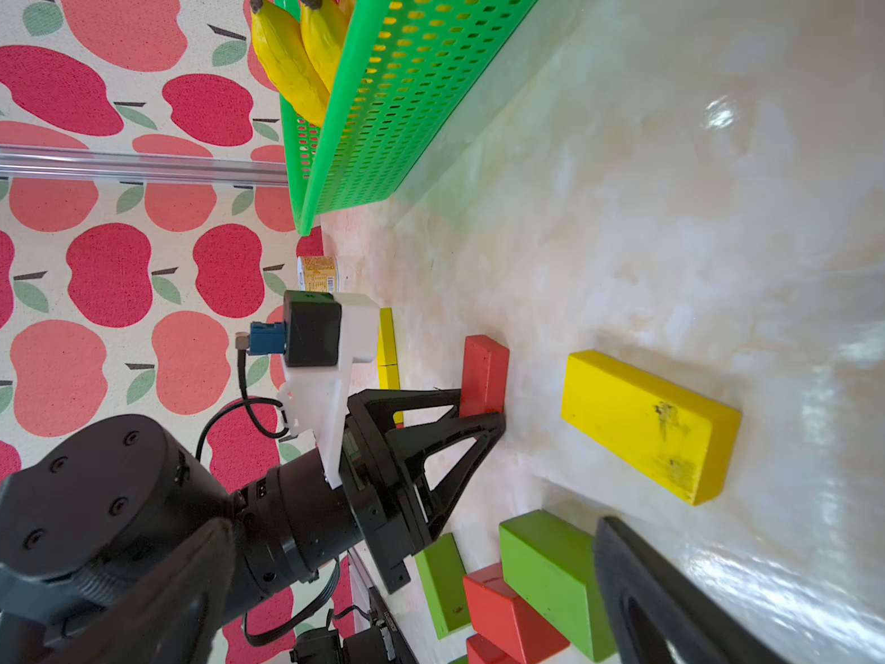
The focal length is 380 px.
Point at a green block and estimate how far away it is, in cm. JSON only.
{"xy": [546, 550], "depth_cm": 18.0}
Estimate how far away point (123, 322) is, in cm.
73.7
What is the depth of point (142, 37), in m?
0.50
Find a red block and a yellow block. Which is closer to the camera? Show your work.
Red block: at (486, 357), depth ≈ 23.3 cm
Yellow block: at (670, 430), depth ≈ 13.0 cm
Depths: 13.0 < 23.3
Closer to the camera: yellow block
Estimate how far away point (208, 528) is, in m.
0.09
